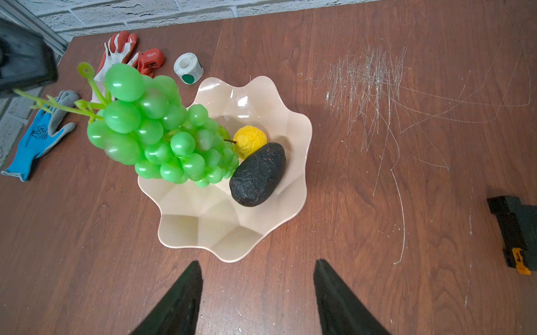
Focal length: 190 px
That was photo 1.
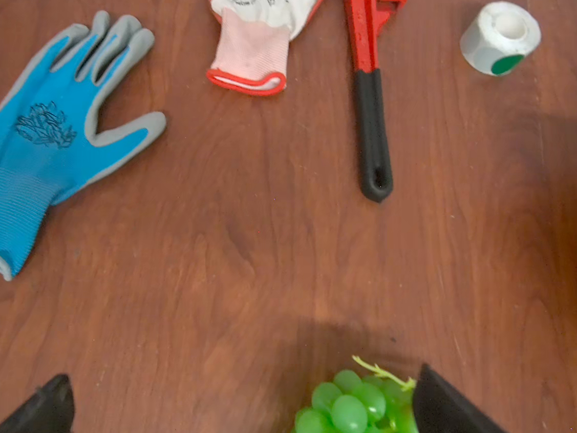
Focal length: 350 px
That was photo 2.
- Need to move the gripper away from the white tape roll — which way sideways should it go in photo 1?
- Right
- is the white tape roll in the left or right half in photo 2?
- Right
